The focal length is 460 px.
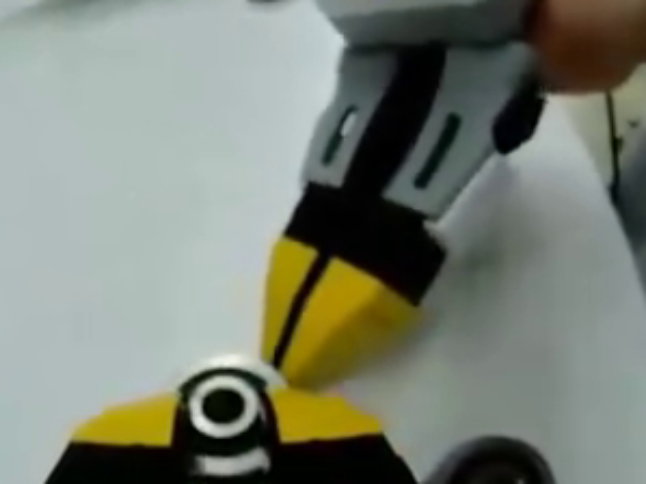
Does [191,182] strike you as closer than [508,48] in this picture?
No

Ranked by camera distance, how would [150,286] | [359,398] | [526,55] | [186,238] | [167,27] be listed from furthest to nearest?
1. [167,27]
2. [186,238]
3. [150,286]
4. [359,398]
5. [526,55]

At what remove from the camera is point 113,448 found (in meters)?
0.078

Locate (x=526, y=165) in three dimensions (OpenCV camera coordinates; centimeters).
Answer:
(13.1, -4.4, 27.0)

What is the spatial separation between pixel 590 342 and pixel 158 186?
225mm

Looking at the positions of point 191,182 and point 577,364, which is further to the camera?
point 191,182

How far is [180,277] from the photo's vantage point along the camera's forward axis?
7.32 inches

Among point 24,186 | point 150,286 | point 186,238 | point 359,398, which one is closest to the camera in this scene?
point 359,398

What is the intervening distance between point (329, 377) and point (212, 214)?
0.105 m

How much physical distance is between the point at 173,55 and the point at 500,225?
1.062 feet

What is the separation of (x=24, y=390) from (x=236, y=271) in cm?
9.9

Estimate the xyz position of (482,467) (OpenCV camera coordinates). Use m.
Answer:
(0.048, 0.063, 0.113)

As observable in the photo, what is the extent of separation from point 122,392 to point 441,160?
12.8 cm

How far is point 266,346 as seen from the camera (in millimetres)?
151

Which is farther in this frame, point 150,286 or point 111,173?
point 111,173

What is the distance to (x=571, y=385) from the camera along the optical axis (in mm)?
157

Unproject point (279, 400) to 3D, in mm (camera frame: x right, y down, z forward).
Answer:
(-9, 40, 112)

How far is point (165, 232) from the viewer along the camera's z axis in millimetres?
206

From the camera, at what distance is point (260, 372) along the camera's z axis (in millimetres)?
137

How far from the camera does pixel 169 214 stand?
8.50 inches

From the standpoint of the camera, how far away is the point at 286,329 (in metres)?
0.148

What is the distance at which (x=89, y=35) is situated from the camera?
446mm

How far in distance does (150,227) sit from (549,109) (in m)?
0.320
